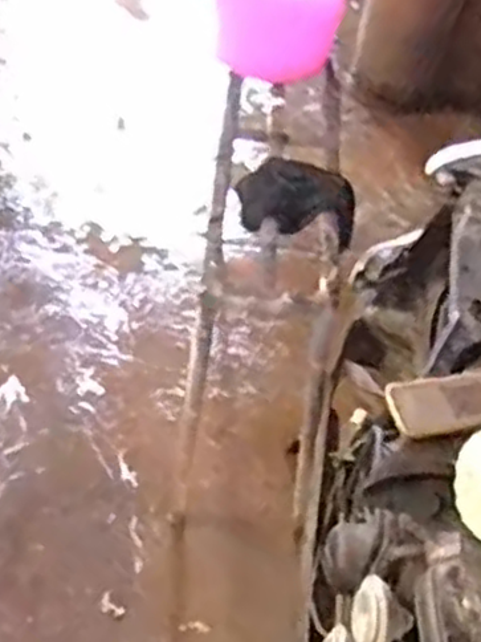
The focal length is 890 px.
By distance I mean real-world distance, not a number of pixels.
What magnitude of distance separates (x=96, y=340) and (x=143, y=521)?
1.580ft

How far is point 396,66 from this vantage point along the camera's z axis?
2595 millimetres

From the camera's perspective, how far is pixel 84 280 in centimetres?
216.5

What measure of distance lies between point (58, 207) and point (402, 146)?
993 mm

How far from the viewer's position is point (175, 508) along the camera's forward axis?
1.739 metres

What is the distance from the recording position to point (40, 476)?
178.1 centimetres

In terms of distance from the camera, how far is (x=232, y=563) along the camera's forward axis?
1.645m

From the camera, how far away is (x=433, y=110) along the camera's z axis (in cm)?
264.6

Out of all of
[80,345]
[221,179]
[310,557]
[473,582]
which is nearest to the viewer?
[473,582]

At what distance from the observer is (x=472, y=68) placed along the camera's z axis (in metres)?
2.545

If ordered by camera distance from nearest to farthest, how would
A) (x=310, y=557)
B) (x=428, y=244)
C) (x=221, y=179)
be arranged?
(x=310, y=557)
(x=428, y=244)
(x=221, y=179)

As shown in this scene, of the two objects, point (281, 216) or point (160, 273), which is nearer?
point (281, 216)

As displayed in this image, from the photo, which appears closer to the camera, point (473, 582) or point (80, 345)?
point (473, 582)

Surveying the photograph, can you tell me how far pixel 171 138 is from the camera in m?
2.607

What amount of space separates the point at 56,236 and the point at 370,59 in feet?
3.418

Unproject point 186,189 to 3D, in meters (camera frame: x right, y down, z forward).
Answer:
(-0.148, -0.349, 2.444)

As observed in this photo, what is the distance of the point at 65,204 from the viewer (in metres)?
2.322

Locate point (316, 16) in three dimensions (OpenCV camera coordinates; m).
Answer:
(0.128, -0.515, 1.599)

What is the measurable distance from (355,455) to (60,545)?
70.9cm

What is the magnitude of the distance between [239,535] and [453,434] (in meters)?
0.806

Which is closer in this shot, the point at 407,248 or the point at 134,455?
the point at 407,248

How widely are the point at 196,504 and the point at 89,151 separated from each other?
3.744ft

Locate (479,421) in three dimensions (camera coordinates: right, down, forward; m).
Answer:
(0.267, 0.113, 0.993)
